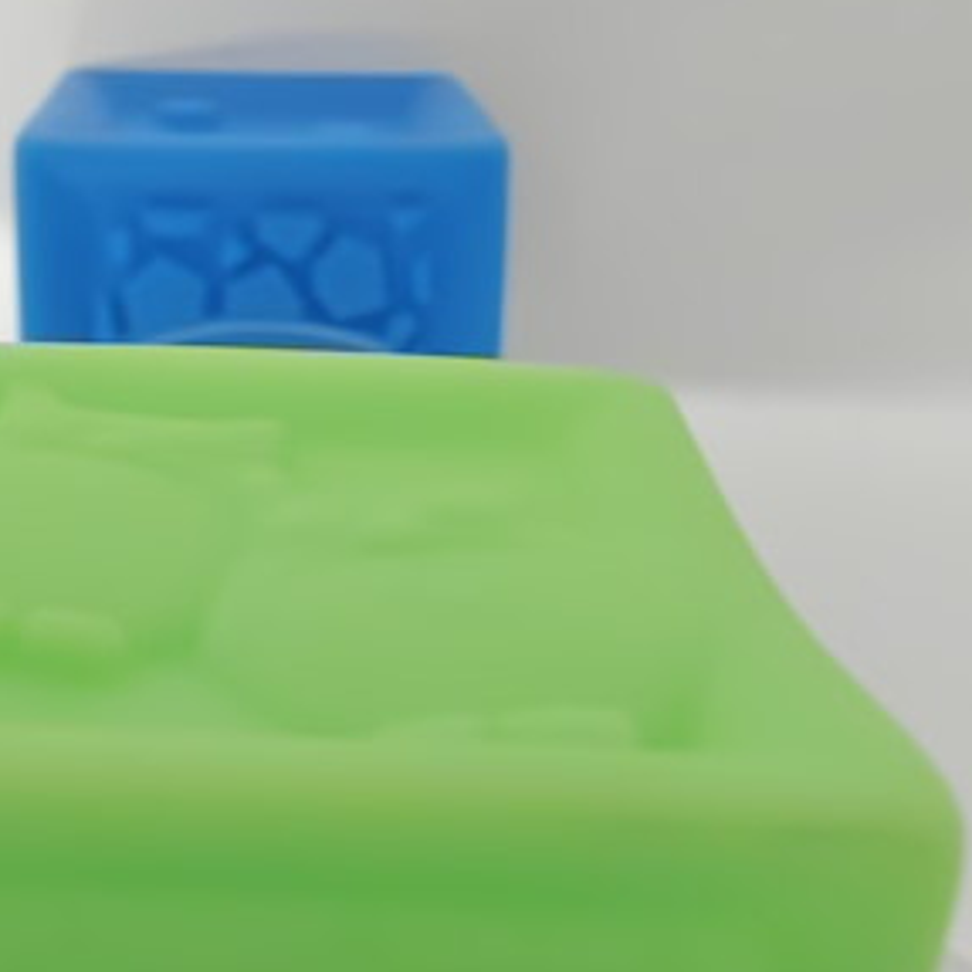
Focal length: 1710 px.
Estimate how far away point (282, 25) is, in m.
0.230
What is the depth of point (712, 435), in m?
0.245
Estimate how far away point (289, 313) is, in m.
0.188
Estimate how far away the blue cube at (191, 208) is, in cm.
18.2
